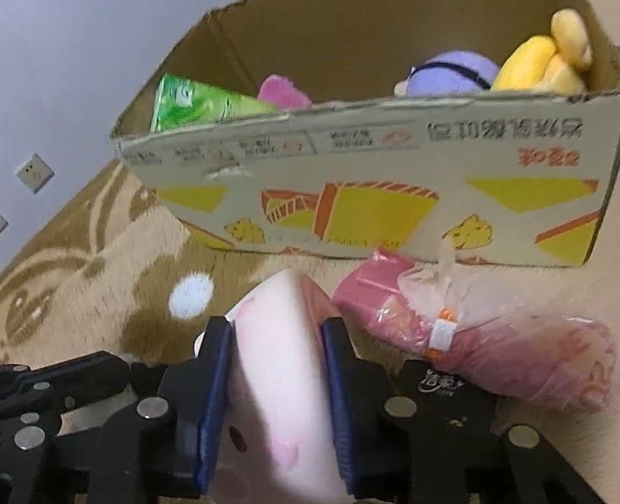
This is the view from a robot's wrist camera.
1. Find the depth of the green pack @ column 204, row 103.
Approximately 21.7 cm.
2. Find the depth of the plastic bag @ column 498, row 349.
Approximately 14.5 cm.
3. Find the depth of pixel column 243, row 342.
Approximately 11.2 cm.
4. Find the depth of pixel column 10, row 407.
Approximately 10.9 cm.
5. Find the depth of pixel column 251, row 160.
Approximately 17.7 cm.
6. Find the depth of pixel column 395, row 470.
Approximately 7.0 cm.
